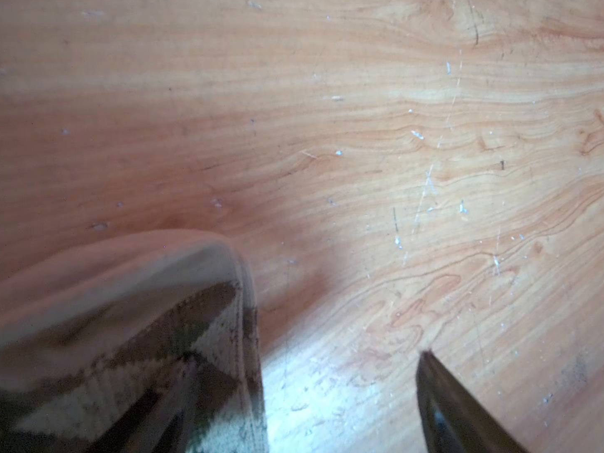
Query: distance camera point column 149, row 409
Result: 7.6 cm
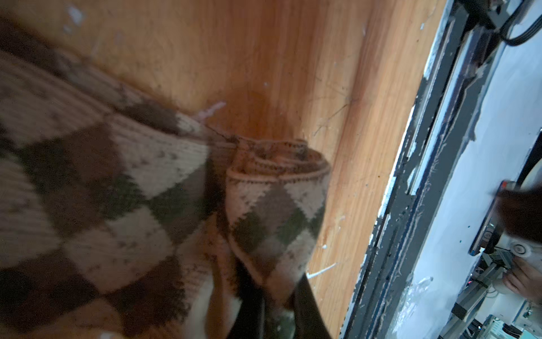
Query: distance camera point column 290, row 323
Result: 6.2 cm
